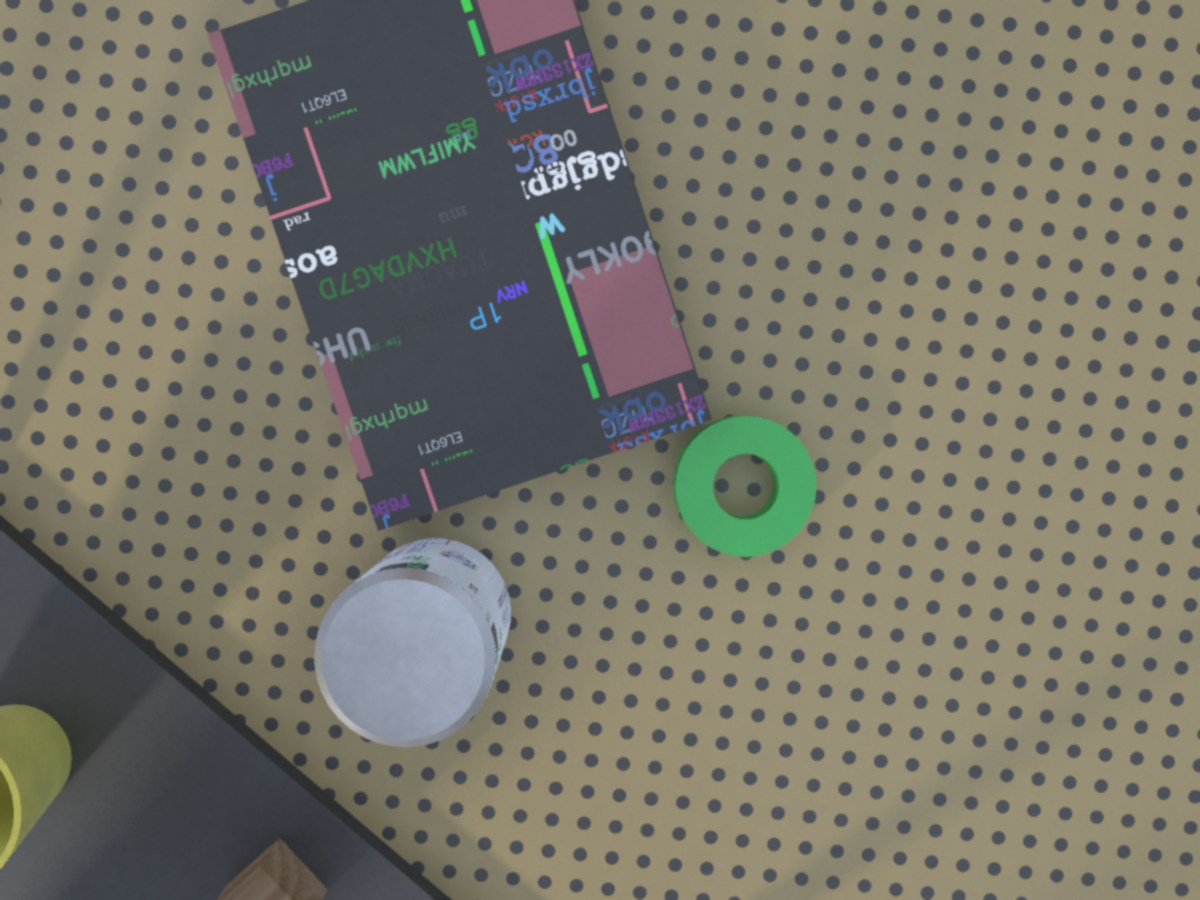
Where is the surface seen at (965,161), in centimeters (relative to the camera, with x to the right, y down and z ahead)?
(18.0, -14.2, 58.2)

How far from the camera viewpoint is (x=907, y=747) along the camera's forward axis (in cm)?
59.5

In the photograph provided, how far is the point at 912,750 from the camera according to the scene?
0.595 m

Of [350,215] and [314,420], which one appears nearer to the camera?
[350,215]

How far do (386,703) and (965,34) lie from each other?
0.419 m

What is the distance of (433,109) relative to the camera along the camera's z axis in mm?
545

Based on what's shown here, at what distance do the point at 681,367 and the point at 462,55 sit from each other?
17.6cm

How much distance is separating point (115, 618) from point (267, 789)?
0.113 meters

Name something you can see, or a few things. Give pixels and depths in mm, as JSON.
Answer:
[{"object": "book", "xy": [460, 240], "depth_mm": 548}, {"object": "can", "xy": [414, 643], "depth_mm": 479}]

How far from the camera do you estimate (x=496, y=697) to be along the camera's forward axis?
0.591 m

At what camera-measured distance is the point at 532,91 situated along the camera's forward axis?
1.788 feet

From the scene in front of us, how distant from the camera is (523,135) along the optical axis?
54.6cm

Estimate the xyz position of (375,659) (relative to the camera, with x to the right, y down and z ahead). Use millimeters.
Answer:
(-91, 85, 479)

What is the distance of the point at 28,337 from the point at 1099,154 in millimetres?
535

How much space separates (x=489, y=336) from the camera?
0.550 metres

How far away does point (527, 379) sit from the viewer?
0.551 metres

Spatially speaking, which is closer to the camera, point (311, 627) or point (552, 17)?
point (552, 17)
